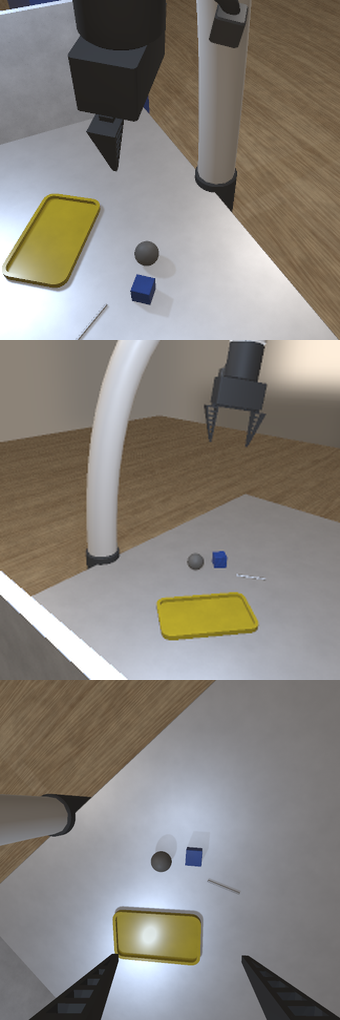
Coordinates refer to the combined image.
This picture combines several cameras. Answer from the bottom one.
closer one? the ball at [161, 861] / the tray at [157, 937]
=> It looks like the ball is nearer.
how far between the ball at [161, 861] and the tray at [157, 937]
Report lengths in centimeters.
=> I get 19.4 centimeters.
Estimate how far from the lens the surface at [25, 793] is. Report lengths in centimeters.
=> I'd say 123.7 centimeters.
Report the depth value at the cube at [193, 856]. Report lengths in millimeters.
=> Approximately 428 millimeters.
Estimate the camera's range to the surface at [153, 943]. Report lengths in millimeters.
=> The depth is 510 millimeters.
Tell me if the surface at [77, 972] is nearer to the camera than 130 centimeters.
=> yes
